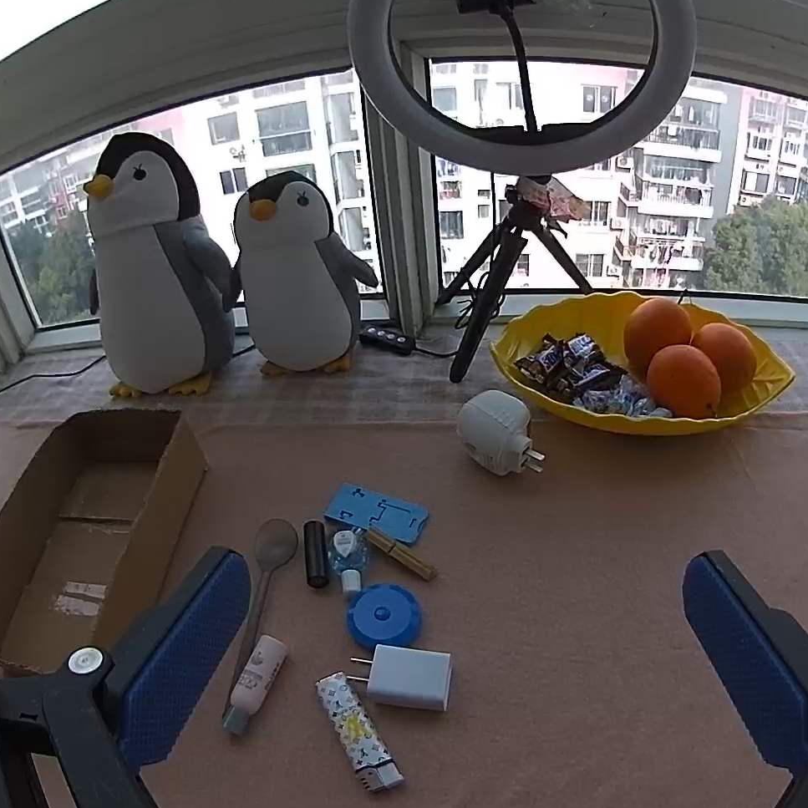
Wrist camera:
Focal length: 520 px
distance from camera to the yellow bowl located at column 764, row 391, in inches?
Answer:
About 18.0 in.
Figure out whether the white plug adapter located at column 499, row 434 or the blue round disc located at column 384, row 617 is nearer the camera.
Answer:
The blue round disc sits closer.
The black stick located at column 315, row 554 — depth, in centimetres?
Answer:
Approximately 35.4 cm.
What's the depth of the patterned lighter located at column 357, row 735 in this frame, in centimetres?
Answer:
Maybe 25.3 cm.
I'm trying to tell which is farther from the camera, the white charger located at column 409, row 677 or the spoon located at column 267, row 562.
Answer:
The spoon is further.
